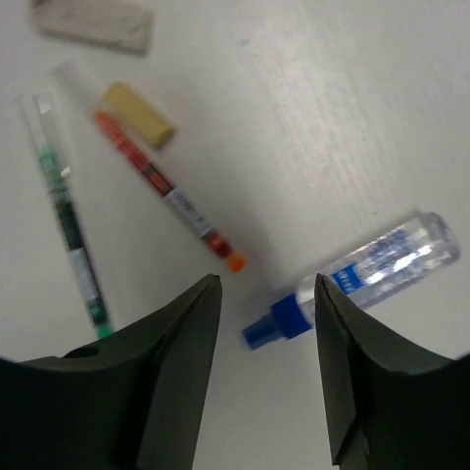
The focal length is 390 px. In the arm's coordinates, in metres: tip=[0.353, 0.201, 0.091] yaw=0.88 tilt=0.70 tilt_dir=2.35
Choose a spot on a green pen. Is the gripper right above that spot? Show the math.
Green pen: at (38, 108)
Spot straight below the gripper: (261, 243)
Offset right in the picture ≈ -0.117 m
Offset up in the picture ≈ 0.074 m
Picture right, in the arm's axes = (cos(yaw), sin(yaw)) = (cos(0.88), sin(0.88)) = (0.637, 0.771)
Picture up, in the arm's axes = (-sin(yaw), cos(yaw)) = (-0.771, 0.637)
Move = offset right × picture right + offset up × picture up = -0.117 × (0.637, 0.771) + 0.074 × (-0.771, 0.637) = (-0.132, -0.043) m
Target = tip + move = (0.353, 0.201) + (-0.132, -0.043) = (0.221, 0.158) m
Length of the move = √((-0.132)² + (-0.043)²) = 0.139 m
Lined up (within 0.02 m)? 0.139 ≥ 0.02, so no
